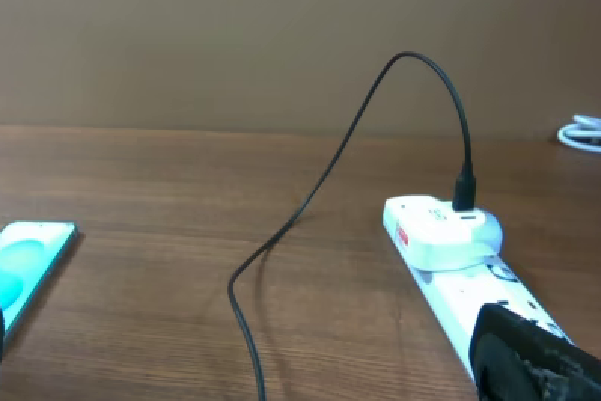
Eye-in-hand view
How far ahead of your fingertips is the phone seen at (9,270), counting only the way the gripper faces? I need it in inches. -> Around 9.5 inches forward.
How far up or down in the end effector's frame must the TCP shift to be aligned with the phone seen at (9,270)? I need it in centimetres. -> Go 18.1 centimetres down.
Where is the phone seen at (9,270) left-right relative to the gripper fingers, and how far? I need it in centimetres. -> It's 18.4 centimetres to the left.
